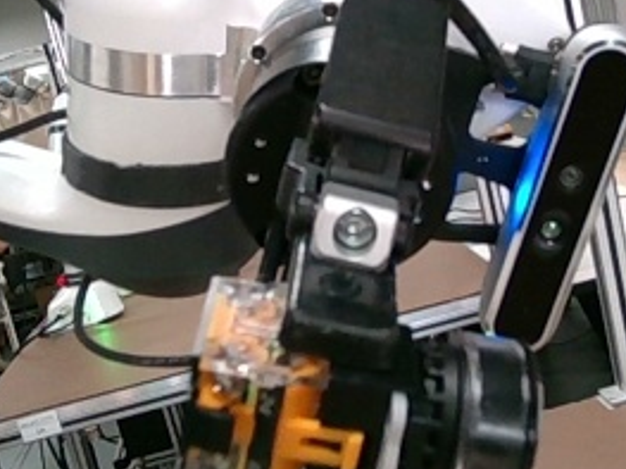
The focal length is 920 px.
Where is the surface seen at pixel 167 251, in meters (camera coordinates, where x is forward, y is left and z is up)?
(0.428, 0.066, -0.007)

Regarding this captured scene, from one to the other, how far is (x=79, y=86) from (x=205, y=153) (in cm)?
6.2

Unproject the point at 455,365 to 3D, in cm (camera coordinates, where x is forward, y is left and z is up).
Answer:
(28.2, -4.4, -4.0)

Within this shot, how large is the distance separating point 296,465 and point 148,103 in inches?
6.89

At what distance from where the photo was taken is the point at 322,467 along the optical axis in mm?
273

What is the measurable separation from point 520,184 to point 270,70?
9.8 cm

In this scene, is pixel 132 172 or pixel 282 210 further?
pixel 132 172

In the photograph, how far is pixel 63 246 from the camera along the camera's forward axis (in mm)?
436

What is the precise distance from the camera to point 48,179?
0.432 meters

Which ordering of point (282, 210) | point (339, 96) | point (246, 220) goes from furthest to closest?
point (246, 220)
point (282, 210)
point (339, 96)

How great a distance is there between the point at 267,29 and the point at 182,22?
0.134 ft

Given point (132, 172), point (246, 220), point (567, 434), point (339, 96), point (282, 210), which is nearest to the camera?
point (339, 96)

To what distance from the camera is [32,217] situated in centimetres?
43.1

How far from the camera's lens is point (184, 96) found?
37.8 cm

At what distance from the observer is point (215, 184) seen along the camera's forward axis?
404 mm

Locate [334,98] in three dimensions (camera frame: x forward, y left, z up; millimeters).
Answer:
(269, -6, 40)

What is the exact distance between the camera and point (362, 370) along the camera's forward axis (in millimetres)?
268

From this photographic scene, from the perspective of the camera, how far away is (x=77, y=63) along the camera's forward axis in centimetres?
39.2

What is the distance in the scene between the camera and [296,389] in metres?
0.267

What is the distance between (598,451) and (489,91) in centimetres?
97.9

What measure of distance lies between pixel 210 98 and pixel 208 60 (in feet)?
0.054

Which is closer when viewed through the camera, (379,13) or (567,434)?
(379,13)

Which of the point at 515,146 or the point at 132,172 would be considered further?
the point at 132,172
